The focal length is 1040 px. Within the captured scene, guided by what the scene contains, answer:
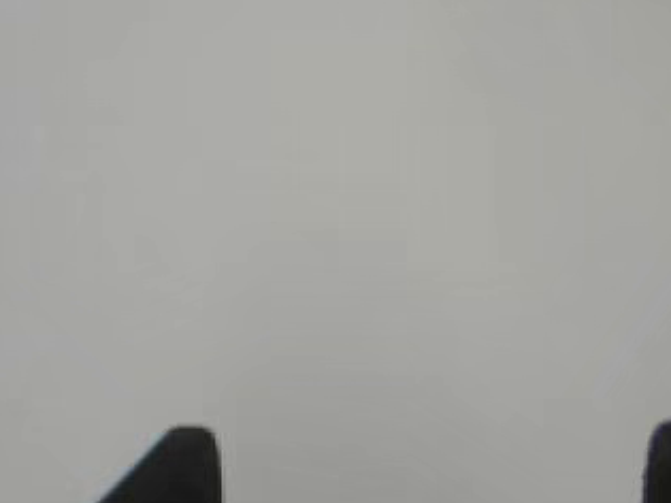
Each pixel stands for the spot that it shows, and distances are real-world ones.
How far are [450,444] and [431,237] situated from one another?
115 millimetres

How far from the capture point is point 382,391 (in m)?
0.445

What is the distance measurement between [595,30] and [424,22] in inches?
4.04

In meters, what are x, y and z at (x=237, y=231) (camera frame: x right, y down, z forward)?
(-0.049, -0.010, 0.528)

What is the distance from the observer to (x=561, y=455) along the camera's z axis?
0.409 metres

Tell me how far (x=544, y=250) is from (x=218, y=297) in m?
0.154

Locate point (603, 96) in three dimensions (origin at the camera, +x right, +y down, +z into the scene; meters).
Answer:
(0.144, -0.083, 0.550)

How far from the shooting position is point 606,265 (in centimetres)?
47.0

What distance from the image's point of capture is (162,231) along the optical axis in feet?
1.765

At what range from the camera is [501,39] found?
1.970 ft

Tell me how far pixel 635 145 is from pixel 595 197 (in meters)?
0.042

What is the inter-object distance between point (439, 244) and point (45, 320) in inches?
7.46

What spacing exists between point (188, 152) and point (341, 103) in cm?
8.9

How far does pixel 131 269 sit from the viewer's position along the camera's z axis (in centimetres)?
52.3

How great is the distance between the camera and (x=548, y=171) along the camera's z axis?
51.9 centimetres

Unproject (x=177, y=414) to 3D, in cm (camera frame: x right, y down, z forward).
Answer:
(-6.7, 6.9, 45.8)

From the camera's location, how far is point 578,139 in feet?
1.739

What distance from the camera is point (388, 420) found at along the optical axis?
1.426ft
